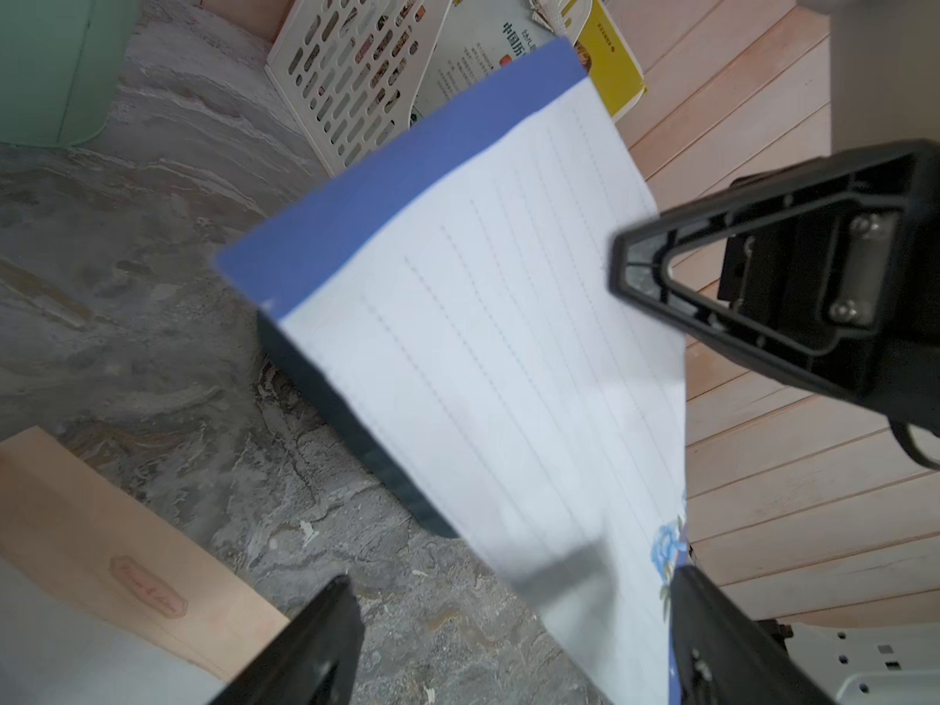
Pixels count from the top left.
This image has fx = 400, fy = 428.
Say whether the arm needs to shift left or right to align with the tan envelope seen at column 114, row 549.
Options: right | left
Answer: left
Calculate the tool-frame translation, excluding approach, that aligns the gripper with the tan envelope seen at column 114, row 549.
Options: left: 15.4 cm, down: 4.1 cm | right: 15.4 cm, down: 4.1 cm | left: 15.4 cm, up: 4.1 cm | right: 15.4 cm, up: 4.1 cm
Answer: left: 15.4 cm, down: 4.1 cm
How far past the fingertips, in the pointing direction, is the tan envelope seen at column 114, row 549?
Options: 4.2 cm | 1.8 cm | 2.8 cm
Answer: 4.2 cm
